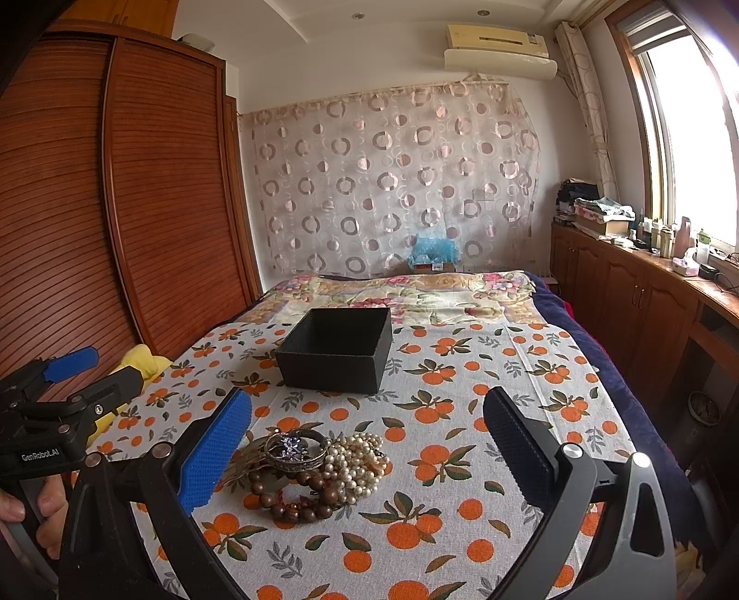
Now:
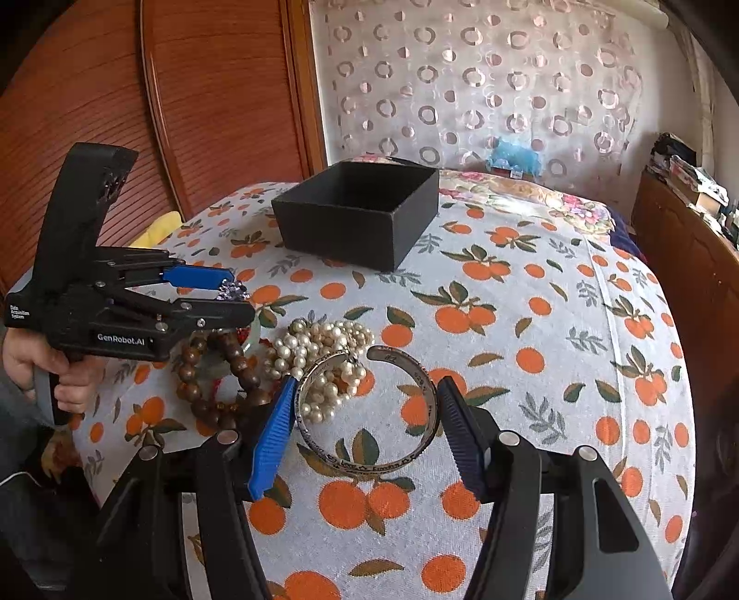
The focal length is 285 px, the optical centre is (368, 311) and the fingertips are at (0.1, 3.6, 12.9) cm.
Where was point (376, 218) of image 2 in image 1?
[362, 360]
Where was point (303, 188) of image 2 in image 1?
[290, 338]
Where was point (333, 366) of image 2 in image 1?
[365, 461]
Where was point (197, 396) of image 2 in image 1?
[272, 503]
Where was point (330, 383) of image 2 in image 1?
[367, 471]
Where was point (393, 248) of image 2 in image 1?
[376, 378]
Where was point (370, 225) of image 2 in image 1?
[357, 366]
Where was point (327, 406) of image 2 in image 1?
[370, 485]
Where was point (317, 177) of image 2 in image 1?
[296, 326]
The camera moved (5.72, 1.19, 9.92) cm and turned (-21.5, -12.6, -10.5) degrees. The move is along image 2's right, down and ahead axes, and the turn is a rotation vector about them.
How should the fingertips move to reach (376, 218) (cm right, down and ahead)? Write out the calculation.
In image 1: (362, 360)
Lens distortion: small
With the camera's turn undone = (362, 360) rotated by (21.5, 12.6, 10.5) degrees = (427, 256)
Disparity in x = 427 - 376 = 51 px
Pixels from centre = 427 - 368 = 59 px
Depth = (focal length * move right - pixels from centre * move ahead) / disparity = (285 * 5.72 - 59 * 9.92) / 51 = (1630.2 - 585.28) / 51 = 1044.92 / 51 = 20.5 cm
Right of the camera ≈ 0.6 cm
Down from the camera ≈ -6.9 cm
From the fingertips = (right, down, depth) - fingertips = (0.6, -6.9, 20.5) - (0.1, 3.6, 12.9) = (0.5, -10.5, 7.6) cm
Would the fingertips close on that exact spot? no
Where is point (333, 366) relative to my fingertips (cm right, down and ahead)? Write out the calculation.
In image 1: (365, 461)
Lens distortion: significant, but it mostly cancels in the depth
With the camera's turn undone = (365, 461) rotated by (21.5, 12.6, 10.5) degrees = (410, 346)
Disparity in x = 410 - 333 = 77 px
Pixels from centre = 410 - 368 = 42 px
Depth = (focal length * move right - pixels from centre * move ahead) / disparity = (285 * 5.72 - 42 * 9.92) / 77 = (1630.2 - 416.64) / 77 = 1213.56 / 77 = 15.8 cm
Right of the camera = (x - centre x) * depth / focal length = (333 - 368) * 15.8 / 285 = -1.9 cm
Down from the camera = (y - centre y) * depth / focal length = (366 - 311) * 15.8 / 285 = 3.0 cm
From the fingertips = (right, down, depth) - fingertips = (-1.9, 3.0, 15.8) - (0.1, 3.6, 12.9) = (-2.0, -0.6, 2.9) cm
Would the fingertips close on that exact spot? no
